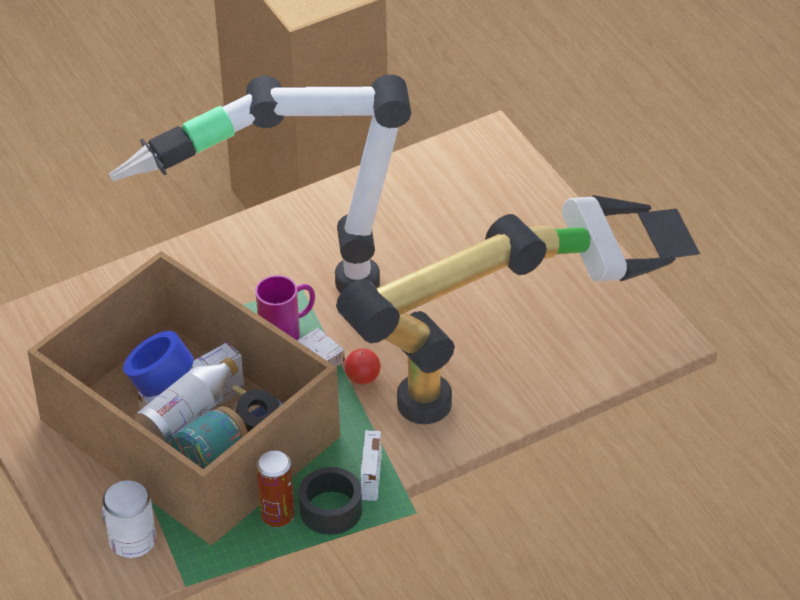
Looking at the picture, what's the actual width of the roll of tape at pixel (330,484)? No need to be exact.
Approximately 0.1 meters.
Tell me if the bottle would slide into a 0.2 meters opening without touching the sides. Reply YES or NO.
YES
